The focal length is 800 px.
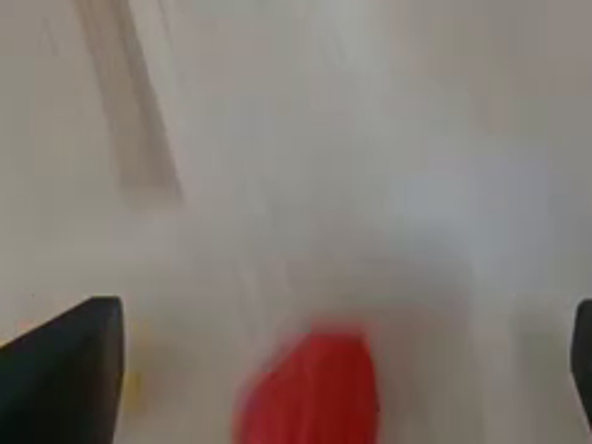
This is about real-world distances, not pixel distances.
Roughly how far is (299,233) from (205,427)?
0.128ft

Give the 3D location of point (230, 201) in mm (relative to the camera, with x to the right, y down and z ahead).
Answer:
(-12, -4, 150)

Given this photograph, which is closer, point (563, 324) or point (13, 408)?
point (13, 408)

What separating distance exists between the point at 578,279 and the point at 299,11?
72 millimetres

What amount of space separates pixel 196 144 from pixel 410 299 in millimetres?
50

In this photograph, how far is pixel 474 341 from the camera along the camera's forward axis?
142 millimetres

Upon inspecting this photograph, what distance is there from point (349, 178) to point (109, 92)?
0.164ft

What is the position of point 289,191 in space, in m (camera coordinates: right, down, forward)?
(-0.001, -0.006, 0.149)

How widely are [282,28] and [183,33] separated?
20 millimetres

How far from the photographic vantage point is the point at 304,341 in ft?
0.437

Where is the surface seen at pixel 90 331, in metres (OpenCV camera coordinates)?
(-0.024, 0.013, 0.092)

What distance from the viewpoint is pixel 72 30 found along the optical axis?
15.8cm

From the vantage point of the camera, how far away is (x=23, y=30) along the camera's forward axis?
0.159m

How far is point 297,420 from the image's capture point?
125 millimetres

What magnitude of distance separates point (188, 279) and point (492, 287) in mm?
55

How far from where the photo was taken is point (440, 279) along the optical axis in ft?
0.472

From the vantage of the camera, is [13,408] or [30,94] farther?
[30,94]

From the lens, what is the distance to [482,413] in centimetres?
14.0

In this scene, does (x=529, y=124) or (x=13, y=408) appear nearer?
(x=13, y=408)

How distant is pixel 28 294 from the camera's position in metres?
0.151

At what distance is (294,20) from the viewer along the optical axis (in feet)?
0.504
